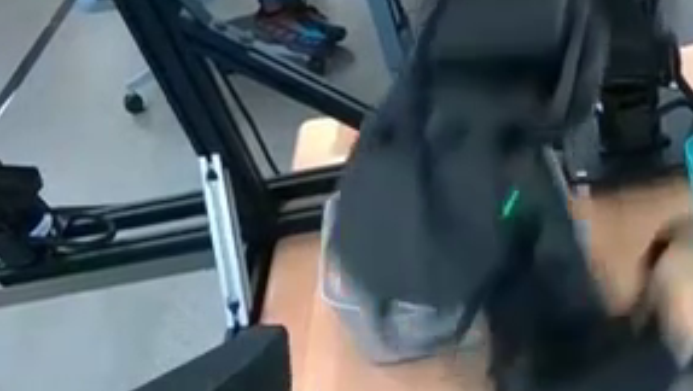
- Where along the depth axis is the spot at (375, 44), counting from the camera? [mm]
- 2593 millimetres.
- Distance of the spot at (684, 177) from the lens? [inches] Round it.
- 26 inches.
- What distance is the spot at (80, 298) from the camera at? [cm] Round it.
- 210 centimetres.
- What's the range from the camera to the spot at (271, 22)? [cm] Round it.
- 272 centimetres.
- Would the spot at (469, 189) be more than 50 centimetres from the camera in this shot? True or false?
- False.
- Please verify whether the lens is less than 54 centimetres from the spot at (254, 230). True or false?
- False.
